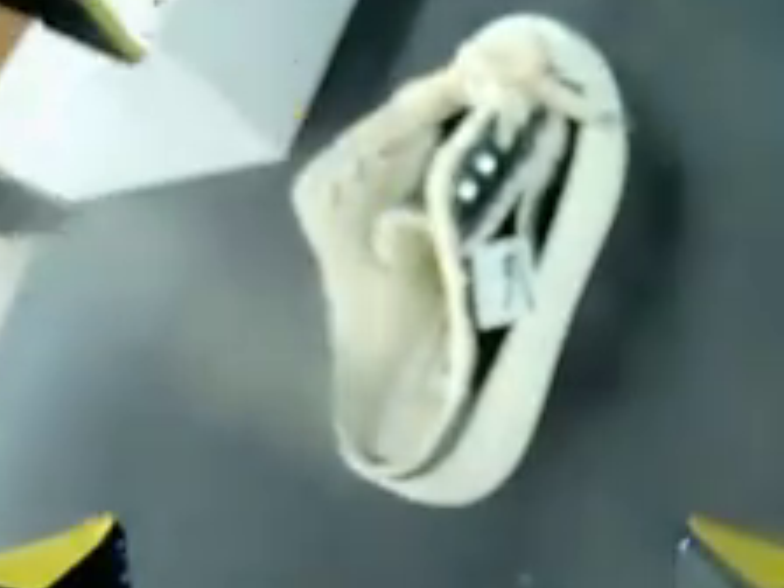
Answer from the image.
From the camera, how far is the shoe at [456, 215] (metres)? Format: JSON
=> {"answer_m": 0.301}
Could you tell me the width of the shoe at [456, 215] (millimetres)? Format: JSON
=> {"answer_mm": 133}
